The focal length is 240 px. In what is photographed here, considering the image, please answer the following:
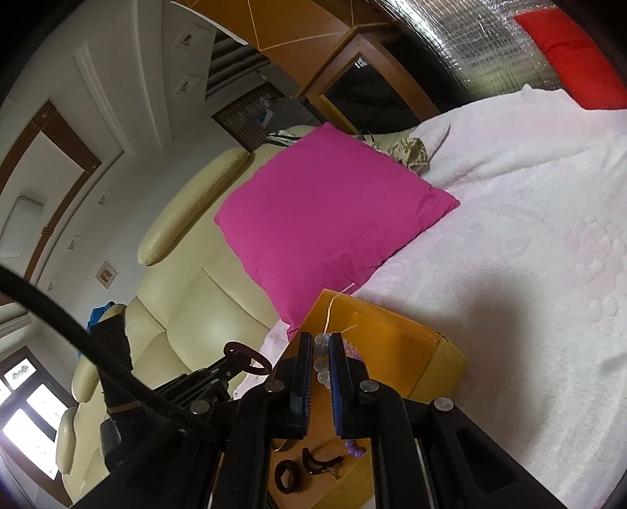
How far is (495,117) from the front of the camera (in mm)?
299

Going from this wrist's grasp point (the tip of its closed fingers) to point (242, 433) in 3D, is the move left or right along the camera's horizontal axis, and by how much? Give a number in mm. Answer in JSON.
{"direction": "left", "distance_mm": 21}

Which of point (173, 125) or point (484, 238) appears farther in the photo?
point (173, 125)

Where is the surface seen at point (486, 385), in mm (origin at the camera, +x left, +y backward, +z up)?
(-140, -149, -91)

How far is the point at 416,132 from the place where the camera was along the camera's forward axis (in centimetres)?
49.9

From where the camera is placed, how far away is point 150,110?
6.678ft

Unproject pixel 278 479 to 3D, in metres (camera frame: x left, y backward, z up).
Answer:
(0.049, -0.220, -0.256)

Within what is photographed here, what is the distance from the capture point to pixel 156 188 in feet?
10.346

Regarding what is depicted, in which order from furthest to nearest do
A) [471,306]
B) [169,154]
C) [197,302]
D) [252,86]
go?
1. [252,86]
2. [169,154]
3. [197,302]
4. [471,306]

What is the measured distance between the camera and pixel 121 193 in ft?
9.297

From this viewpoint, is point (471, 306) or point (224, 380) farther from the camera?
point (471, 306)

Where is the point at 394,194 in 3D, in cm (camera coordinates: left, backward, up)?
(-13.1, -37.9, 13.9)

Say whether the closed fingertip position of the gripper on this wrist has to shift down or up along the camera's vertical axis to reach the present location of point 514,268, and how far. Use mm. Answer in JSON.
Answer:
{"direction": "up", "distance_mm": 45}

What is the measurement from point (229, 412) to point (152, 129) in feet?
13.592

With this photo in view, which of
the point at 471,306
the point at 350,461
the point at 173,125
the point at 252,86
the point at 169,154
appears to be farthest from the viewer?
the point at 252,86

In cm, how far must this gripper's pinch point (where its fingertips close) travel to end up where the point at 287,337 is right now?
36.2

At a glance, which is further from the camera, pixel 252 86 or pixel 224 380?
pixel 252 86

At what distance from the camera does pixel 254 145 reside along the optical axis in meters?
3.883

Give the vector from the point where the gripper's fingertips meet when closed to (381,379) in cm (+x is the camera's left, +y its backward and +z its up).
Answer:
(-6.6, -10.4, -7.3)

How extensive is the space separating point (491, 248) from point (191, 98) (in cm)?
424.3

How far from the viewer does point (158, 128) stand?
8.290 feet

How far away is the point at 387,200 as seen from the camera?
1.245ft

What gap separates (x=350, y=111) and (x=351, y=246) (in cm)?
72.4

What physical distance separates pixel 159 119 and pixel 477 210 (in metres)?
3.904

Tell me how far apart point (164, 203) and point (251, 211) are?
382.0 centimetres

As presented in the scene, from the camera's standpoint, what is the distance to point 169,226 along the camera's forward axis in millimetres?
619

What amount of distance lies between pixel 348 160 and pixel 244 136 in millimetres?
4358
